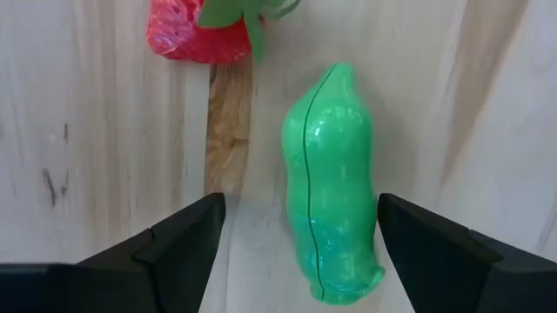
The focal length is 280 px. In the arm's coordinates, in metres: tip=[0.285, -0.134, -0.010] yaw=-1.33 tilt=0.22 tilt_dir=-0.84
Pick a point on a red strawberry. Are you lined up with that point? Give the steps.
Red strawberry: pixel (183, 42)
Spot straight below the gripper: (306, 208)
Gap right in the image ≈ -0.039 m
Gap up in the image ≈ 0.058 m
Image right, in the arm's axes = (cos(yaw), sin(yaw)) = (cos(-1.33), sin(-1.33)) = (0.238, -0.971)
Image up, in the arm's axes = (-sin(yaw), cos(yaw)) = (0.971, 0.238)
Move = gap right × image right + gap up × image up = -0.039 × (0.238, -0.971) + 0.058 × (0.971, 0.238) = (0.047, 0.052) m
New position = tip + move = (0.285, -0.134) + (0.047, 0.052) = (0.332, -0.082) m
Length of the move = √(0.047² + 0.052²) = 0.070 m
Lined up (within 0.02 m)? 0.070 ≥ 0.02, so no
